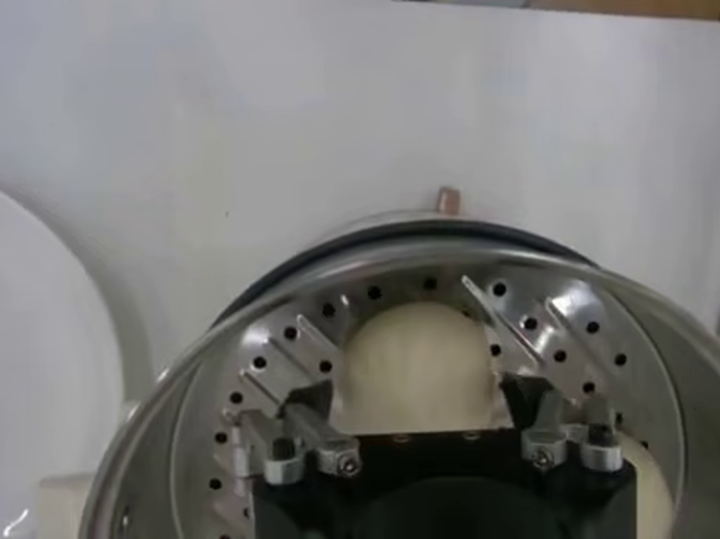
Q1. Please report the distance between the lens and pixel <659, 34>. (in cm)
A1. Roughly 35.5 cm.

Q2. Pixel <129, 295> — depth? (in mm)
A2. It's roughly 401 mm from the lens.

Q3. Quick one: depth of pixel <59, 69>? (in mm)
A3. That's 365 mm.

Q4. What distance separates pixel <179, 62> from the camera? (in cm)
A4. Somewhere near 36.3 cm.

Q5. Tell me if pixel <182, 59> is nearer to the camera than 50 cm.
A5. Yes.

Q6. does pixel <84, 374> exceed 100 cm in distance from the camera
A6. No.

